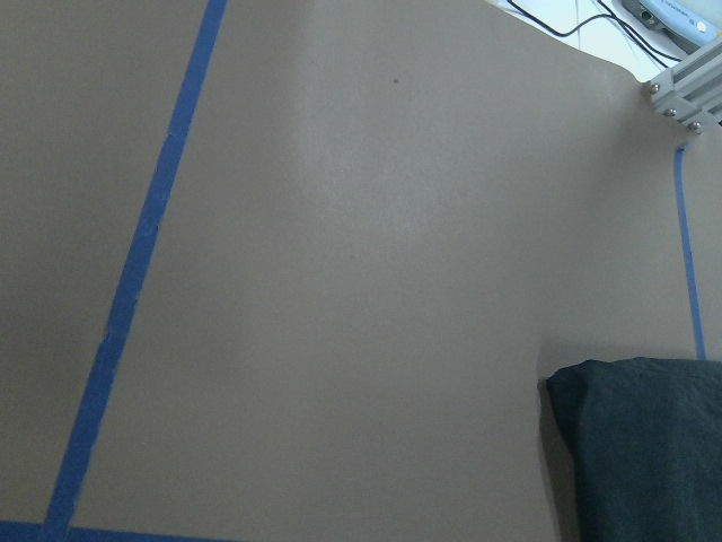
I'd like the distance from the camera to the spot at <438, 427>.
A: 28.4 cm B: 15.6 cm C: 51.6 cm
=> A
Which is nearer to the camera, would you say: the spot at <302, 453> or the spot at <465, 277>?
A: the spot at <302, 453> B: the spot at <465, 277>
=> A
Estimate depth: the spot at <114, 366>.
A: 48.3 cm B: 22.7 cm
=> B
Can you tell how far the spot at <686, 35> is from the camera?
A: 126.2 cm B: 40.9 cm C: 71.8 cm D: 221.7 cm
=> C
i need the depth for the spot at <122, 239>
A: 24.5 cm B: 17.4 cm C: 12.3 cm D: 34.5 cm
=> A
Range to the spot at <552, 442>?
A: 31.3 cm B: 83.6 cm C: 51.1 cm D: 136.5 cm
=> A
how far between the spot at <302, 453> and the spot at <686, 35>
A: 125.1 cm B: 78.5 cm C: 49.3 cm D: 30.9 cm
=> B
